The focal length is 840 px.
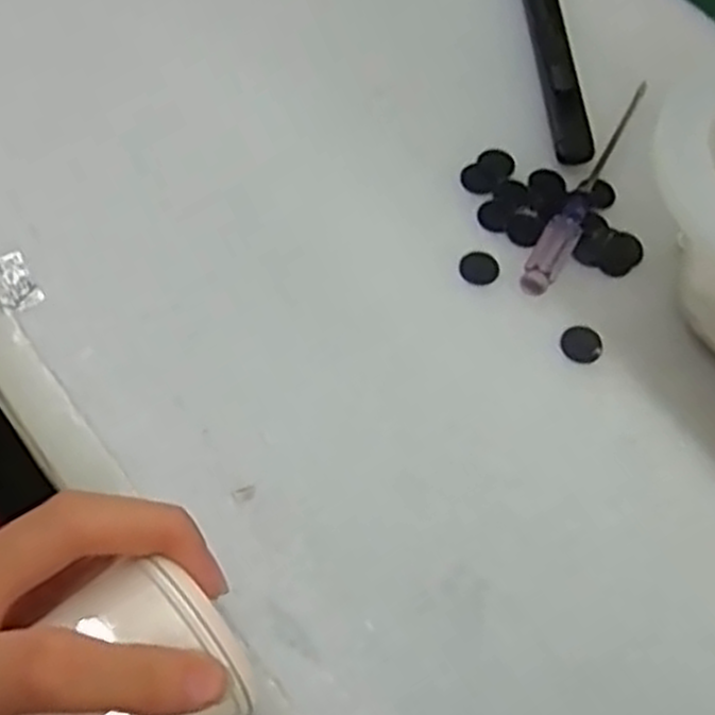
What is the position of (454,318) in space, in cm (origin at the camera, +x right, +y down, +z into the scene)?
(3.6, -1.5, 31.6)

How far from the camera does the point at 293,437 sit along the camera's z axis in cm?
28.9

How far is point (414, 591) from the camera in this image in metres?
0.272

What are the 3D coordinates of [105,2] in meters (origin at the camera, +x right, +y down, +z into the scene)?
(-0.138, -0.194, 0.455)

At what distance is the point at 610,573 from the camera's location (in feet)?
0.916

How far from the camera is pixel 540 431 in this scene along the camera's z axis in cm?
30.1

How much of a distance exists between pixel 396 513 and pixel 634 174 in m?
0.173

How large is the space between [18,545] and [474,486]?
0.492ft

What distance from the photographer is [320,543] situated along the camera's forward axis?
0.275 metres

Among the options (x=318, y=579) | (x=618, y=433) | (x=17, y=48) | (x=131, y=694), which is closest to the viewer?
(x=131, y=694)

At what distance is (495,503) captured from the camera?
0.288 metres

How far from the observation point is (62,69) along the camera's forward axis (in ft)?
1.448

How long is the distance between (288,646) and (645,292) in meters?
0.188

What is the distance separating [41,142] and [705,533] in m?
0.360

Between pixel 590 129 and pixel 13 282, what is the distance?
0.775 feet

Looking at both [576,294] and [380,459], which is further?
[576,294]

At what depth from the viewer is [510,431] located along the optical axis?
0.300 m

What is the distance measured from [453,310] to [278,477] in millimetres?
92

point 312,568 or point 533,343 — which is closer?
point 312,568

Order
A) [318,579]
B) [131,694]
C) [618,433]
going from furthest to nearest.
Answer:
[618,433] → [318,579] → [131,694]

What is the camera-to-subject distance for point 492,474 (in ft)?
0.959

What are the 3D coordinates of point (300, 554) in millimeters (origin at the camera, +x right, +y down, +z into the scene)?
(-19, 64, 273)

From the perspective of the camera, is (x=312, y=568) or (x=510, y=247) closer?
(x=312, y=568)
